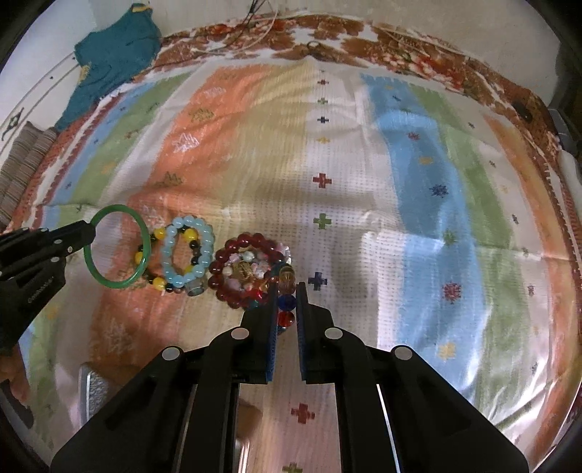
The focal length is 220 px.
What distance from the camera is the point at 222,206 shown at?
0.712ft

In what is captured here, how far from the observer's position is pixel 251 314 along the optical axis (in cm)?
9.1

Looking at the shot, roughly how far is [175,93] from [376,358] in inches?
19.73

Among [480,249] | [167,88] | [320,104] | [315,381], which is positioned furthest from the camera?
[167,88]

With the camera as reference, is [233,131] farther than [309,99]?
No

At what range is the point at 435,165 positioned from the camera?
24.1cm

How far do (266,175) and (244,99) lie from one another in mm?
182

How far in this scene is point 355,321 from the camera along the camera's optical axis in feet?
0.554

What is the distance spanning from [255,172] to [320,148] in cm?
8.3

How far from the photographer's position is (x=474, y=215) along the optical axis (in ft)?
0.701

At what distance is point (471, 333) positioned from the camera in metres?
0.157

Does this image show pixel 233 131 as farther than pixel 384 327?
Yes

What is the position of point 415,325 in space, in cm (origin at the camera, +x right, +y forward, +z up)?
(11.3, 16.8, -7.9)

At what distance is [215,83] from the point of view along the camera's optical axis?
0.339 meters

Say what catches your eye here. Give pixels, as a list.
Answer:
- pale blue bead bracelet [203, 233]
- multicoloured bead bracelet [286, 300]
- dark red bead bracelet [236, 251]

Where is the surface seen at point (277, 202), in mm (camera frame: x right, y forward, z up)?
(-12, 214, 34)

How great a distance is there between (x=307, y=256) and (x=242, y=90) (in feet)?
1.035

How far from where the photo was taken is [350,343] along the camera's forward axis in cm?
6.9
